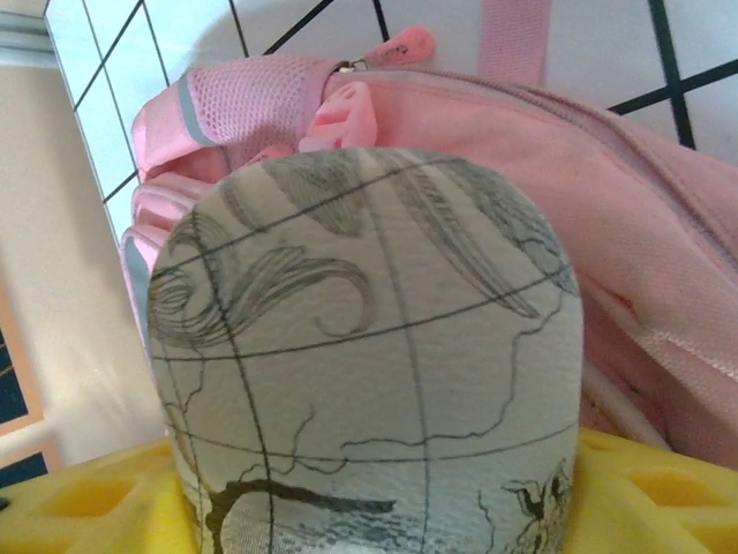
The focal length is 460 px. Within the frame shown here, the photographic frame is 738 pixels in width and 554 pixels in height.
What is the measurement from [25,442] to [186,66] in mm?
418

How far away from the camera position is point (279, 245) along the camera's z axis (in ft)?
0.197

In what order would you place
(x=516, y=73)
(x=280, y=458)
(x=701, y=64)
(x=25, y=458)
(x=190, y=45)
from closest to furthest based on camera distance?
(x=280, y=458), (x=701, y=64), (x=516, y=73), (x=190, y=45), (x=25, y=458)

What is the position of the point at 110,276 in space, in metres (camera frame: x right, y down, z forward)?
(-0.301, -0.006, 0.527)

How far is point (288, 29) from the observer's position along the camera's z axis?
0.244 meters

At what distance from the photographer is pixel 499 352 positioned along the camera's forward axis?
0.059 m

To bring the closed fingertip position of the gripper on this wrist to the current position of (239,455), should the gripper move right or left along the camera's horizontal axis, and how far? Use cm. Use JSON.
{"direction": "left", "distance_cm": 1.9}

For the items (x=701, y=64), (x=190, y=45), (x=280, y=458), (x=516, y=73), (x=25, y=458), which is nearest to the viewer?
(x=280, y=458)

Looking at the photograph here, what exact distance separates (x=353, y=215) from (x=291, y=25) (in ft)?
0.741

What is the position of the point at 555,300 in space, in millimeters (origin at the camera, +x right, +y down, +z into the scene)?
(25, 3, 62)

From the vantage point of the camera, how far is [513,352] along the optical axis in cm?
5.9

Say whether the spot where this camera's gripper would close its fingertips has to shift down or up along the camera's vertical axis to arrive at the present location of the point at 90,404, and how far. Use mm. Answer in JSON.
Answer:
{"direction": "down", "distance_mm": 104}

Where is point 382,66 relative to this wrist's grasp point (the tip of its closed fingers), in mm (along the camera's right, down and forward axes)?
(4, -131, 110)

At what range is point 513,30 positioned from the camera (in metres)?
0.169

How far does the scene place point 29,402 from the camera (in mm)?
473

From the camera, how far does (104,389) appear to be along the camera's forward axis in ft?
1.698

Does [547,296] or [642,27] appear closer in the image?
[547,296]

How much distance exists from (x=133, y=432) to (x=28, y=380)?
0.406 ft

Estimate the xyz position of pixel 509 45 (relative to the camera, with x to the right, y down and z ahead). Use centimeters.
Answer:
(5.3, -8.9, 17.1)

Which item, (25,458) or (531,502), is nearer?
(531,502)

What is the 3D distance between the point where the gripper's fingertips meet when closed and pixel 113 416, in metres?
0.534

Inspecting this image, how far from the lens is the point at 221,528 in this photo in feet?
0.205

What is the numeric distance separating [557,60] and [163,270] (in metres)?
0.157

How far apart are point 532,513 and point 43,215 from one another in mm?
587

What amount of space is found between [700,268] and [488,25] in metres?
0.120

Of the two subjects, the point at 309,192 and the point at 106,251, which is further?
the point at 106,251

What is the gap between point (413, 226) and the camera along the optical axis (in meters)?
0.060
